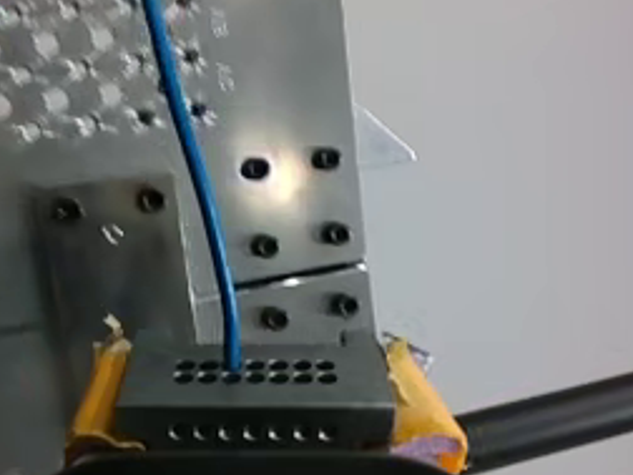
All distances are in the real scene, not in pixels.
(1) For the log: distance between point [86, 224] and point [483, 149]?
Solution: ~191 mm.
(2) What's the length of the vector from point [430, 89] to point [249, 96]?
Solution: ~100 mm.
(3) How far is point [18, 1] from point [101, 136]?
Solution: ~53 mm.
